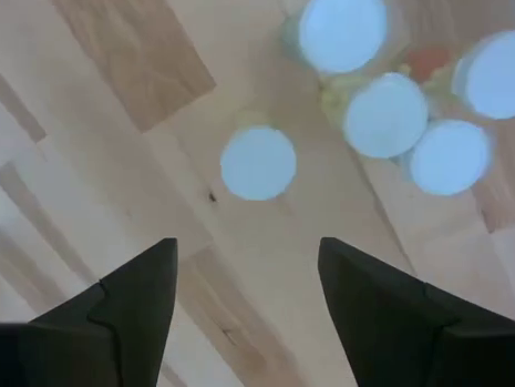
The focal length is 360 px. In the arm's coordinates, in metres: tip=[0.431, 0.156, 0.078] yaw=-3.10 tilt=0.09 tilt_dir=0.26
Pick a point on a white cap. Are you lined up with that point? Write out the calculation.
White cap: pixel (259, 160)
Where the gripper would land: (252, 163)
Gap right in the image ~ 0.002 m
Gap up in the image ~ 0.021 m
Image right, in the arm's axes = (cos(yaw), sin(yaw)) = (cos(-3.10), sin(-3.10)) = (-0.999, -0.042)
Image up, in the arm's axes = (-sin(yaw), cos(yaw)) = (0.042, -0.999)
Move = gap right * image right + gap up * image up = 0.002 * (-0.999, -0.042) + 0.021 * (0.042, -0.999) = (-0.001, -0.021) m
Target = tip + move = (0.431, 0.156) + (-0.001, -0.021) = (0.430, 0.135) m
Length of the move = sqrt((-0.001)**2 + (-0.021)**2) = 0.021 m
Lined up (within 0.02 m)? 0.021 >= 0.02, so no
